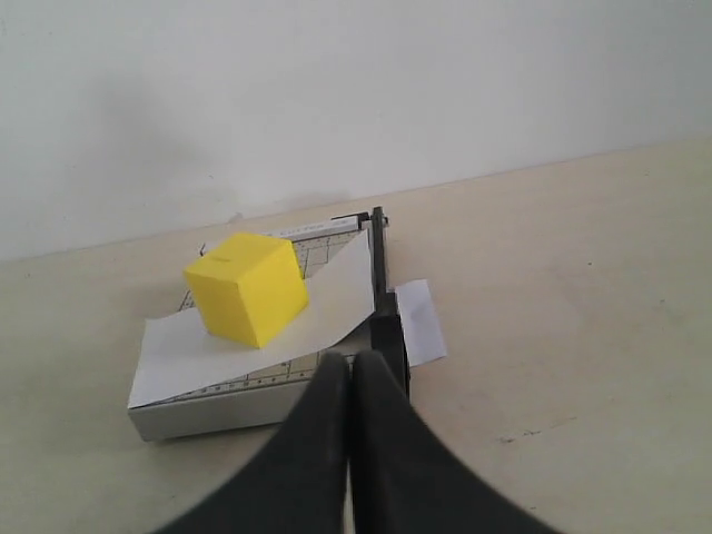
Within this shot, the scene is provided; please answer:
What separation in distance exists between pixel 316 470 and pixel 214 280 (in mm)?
341

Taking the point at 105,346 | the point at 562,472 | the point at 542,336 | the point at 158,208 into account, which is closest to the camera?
the point at 562,472

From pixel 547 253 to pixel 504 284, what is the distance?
59 mm

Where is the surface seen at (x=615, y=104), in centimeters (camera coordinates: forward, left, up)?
(62.3, -29.8, 14.9)

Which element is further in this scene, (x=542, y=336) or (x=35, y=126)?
(x=35, y=126)

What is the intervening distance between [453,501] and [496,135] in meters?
0.62

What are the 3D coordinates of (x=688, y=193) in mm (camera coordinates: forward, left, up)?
(543, -330, 42)

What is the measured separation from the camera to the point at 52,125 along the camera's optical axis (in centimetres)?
66.9

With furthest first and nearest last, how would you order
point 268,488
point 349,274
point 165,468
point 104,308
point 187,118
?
point 187,118, point 104,308, point 349,274, point 165,468, point 268,488

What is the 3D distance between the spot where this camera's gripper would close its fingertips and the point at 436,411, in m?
0.28

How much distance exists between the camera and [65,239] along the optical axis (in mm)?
752

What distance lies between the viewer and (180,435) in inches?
15.60

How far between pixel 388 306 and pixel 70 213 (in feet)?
1.73

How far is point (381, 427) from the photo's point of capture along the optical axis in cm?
8.6

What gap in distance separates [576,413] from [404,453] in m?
0.32

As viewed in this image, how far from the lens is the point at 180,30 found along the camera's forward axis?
605 millimetres

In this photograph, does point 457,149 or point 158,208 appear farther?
point 158,208

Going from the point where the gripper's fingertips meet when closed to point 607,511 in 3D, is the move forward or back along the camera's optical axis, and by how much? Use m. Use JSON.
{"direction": "forward", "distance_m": 0.174}

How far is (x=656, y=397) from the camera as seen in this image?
0.35 m

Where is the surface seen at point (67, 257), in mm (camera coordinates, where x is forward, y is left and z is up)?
(734, 375, -28)

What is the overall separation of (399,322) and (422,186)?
1.107ft

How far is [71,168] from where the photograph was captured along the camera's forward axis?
0.70 m

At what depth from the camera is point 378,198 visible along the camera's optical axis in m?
0.69

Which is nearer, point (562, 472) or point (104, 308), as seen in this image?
point (562, 472)

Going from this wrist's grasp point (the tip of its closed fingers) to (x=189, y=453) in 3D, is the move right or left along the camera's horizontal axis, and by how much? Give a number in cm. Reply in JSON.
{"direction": "left", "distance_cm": 11.3}

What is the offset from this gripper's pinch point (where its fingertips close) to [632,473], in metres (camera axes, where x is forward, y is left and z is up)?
(0.189, -0.157, -0.098)

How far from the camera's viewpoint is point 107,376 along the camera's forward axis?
1.602 feet
